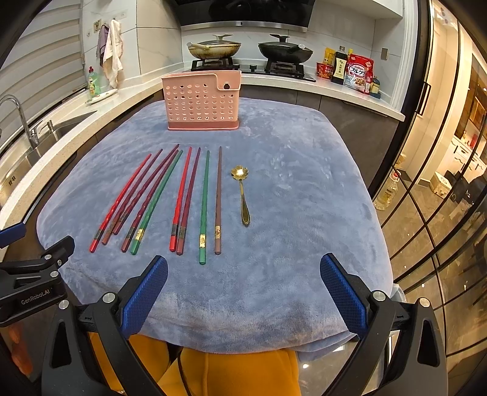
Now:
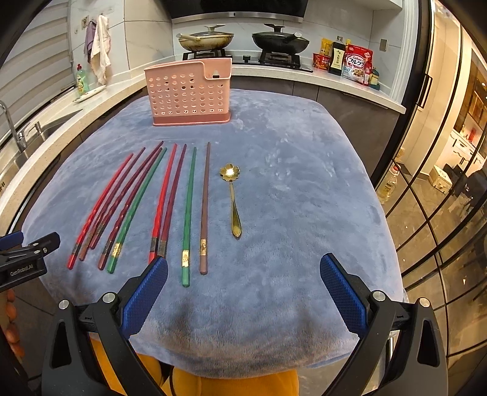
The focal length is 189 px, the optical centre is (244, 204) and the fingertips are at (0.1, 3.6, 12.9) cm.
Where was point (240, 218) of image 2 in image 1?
[248, 210]
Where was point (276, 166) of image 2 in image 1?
[280, 169]
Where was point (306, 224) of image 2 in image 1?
[304, 217]
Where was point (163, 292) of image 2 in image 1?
[182, 270]
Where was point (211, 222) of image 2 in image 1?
[224, 213]
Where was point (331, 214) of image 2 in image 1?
[326, 209]
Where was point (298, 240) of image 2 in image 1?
[297, 230]
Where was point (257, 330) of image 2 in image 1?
[262, 301]
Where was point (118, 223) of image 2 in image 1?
[141, 212]
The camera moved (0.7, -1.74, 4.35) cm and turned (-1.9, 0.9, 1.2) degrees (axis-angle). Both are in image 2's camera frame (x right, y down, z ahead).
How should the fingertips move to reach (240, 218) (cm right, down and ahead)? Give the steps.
In image 1: (248, 210)
Lens distortion: small
Without the rotation = (248, 210) rotated by (1.9, -0.9, -1.2) degrees = (245, 204)
Shift in y = 204 - 218 = -14 px
Pixels from centre = 204 - 204 = 0 px
Depth = (focal length × move down - pixels from centre × move ahead) / shift = (189 × (-1.74) - 0 × 4.35) / (-14) = (-328.86 - 0) / (-14) = -328.86 / (-14) = 23.5 cm
Right of the camera = (x - centre x) × depth / focal length = (240 - 244) × 23.5 / 189 = -0.5 cm
Down from the camera = (y - centre y) × depth / focal length = (218 - 204) × 23.5 / 189 = 1.7 cm
From the fingertips = (right, down, depth) - fingertips = (-0.5, 1.7, 23.5) - (0.1, 3.6, 12.9) = (-0.6, -1.9, 10.6) cm
If I closed now, would that point be between the fingertips? no
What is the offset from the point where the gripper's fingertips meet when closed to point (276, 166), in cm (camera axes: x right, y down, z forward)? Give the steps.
In image 1: (280, 169)
Lens distortion: small
Without the rotation = (280, 169) rotated by (1.9, -0.9, -1.2) degrees = (276, 162)
Shift in y = 162 - 166 = -4 px, too small to triangulate
Estimated depth ≈ 29.7 cm
Right of the camera ≈ 5.1 cm
Down from the camera ≈ -6.2 cm
From the fingertips = (right, down, depth) - fingertips = (5.1, -6.2, 29.7) - (0.1, 3.6, 12.9) = (5.0, -9.8, 16.8) cm
If I closed now, would that point be between the fingertips? no
